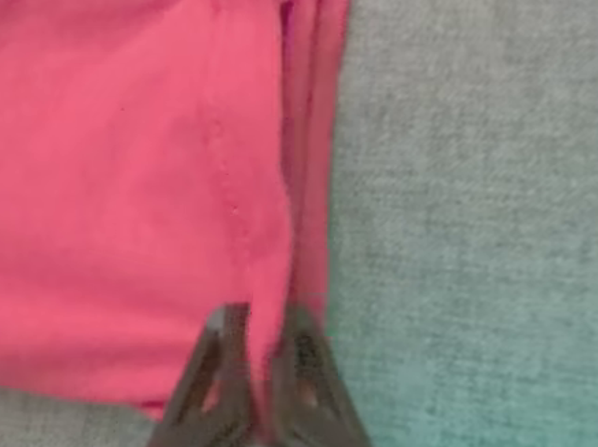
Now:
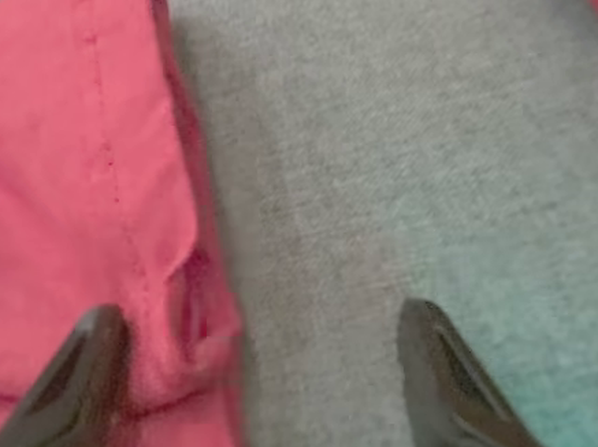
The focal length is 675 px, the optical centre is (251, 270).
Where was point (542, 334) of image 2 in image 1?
out of view
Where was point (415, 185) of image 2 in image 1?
out of view
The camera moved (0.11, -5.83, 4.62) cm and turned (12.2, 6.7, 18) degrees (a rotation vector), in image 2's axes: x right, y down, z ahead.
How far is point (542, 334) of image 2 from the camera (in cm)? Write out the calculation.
Match in image 1: out of view, so can't triangulate
Estimated depth ~ 9.6 cm
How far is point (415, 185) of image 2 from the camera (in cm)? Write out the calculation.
Match in image 1: out of view, so can't triangulate
Estimated depth ~ 11.4 cm
